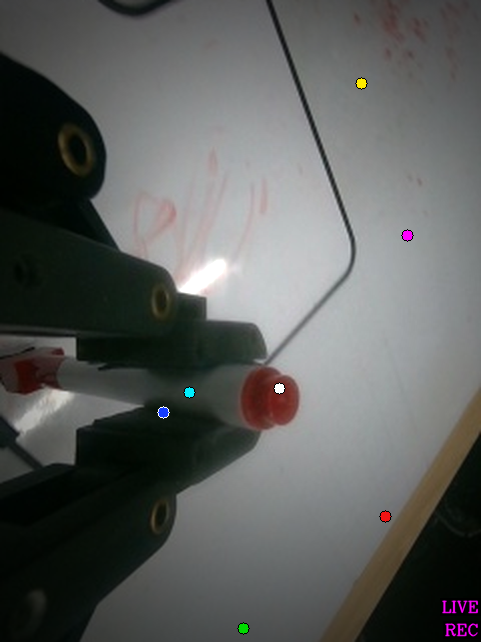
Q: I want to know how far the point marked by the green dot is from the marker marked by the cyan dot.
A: 24.3 centimetres.
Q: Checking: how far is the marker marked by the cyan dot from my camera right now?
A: 8.8 centimetres.
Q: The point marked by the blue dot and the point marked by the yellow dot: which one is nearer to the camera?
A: The point marked by the blue dot.
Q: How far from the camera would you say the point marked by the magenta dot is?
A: 30.8 centimetres.
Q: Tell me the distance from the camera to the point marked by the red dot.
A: 34.5 centimetres.
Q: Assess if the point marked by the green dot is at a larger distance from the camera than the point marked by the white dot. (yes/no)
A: Yes.
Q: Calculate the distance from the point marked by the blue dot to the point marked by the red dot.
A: 32.1 centimetres.
